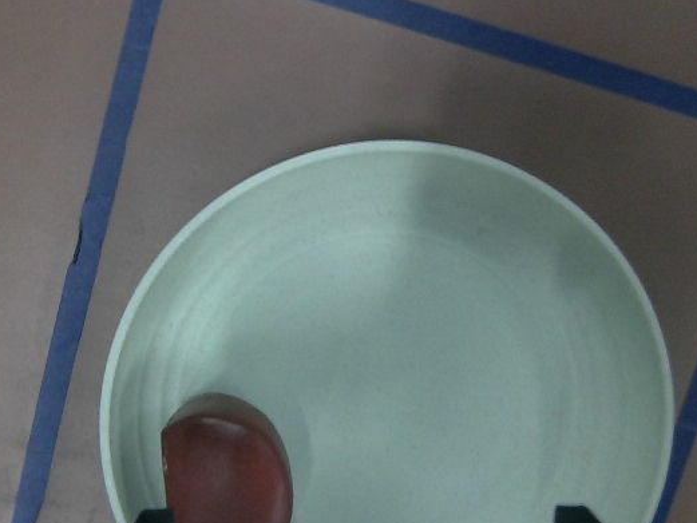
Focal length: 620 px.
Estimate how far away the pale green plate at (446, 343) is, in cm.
21.4
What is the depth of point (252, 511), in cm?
20.3
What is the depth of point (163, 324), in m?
0.220
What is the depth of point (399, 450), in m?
0.239
